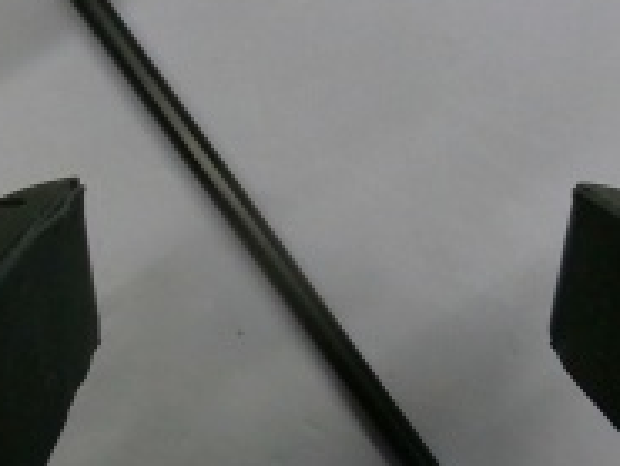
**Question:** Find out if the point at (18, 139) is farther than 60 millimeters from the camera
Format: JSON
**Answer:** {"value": true}

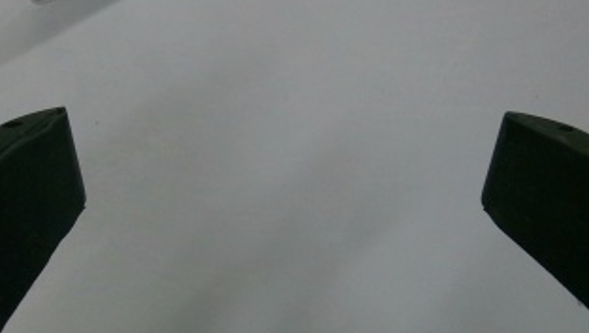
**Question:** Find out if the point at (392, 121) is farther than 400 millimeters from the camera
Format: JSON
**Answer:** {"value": false}

